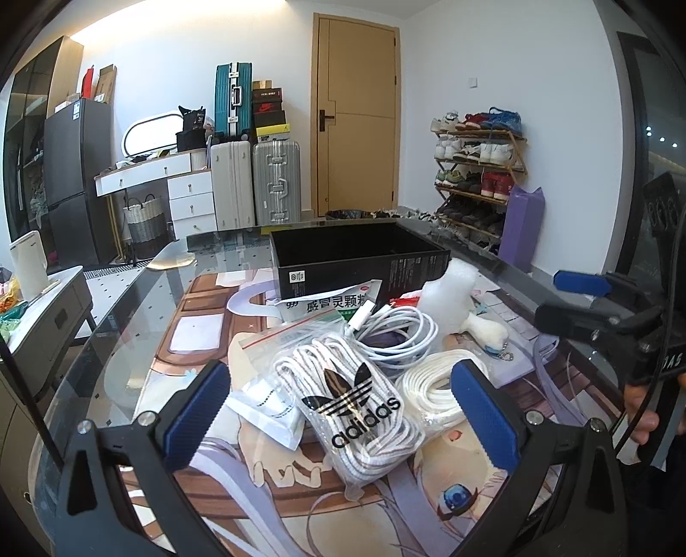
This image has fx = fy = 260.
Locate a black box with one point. 355,261
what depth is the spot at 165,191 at 170.2 cm
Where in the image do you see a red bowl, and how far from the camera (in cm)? red bowl not visible
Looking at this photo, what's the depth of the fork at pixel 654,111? not visible
